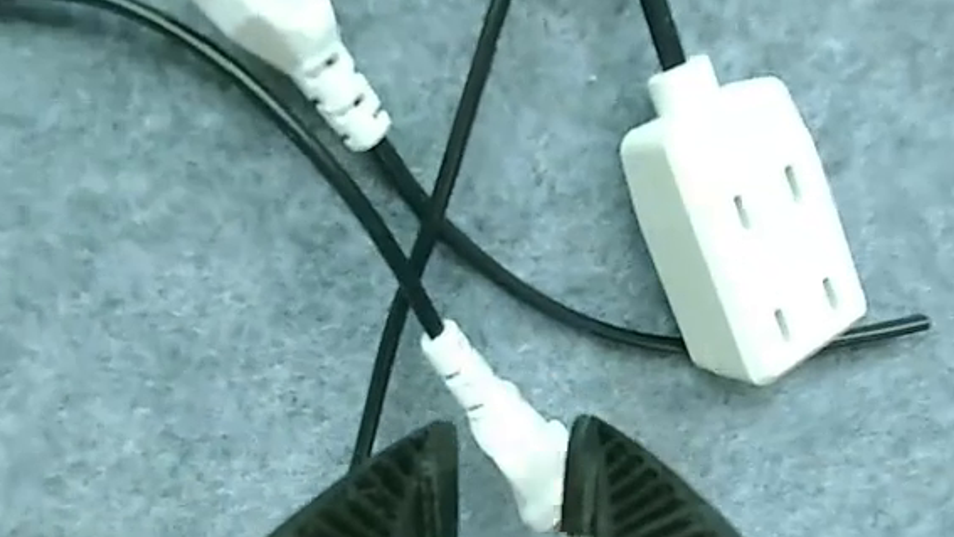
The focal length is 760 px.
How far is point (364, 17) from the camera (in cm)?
13.0
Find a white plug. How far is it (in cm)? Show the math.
Location: (737, 214)
Edge pixels: (686, 63), (789, 370)
Size in pixels = sqrt((789 - 686)**2 + (370 - 63)**2) = 324 px
True size ~ 5.9 cm
Depth = focal length * true size / size in pixels = 760 * 5.9 / 324 = 13.8 cm
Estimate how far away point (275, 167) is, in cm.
13.4
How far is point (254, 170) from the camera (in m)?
0.133
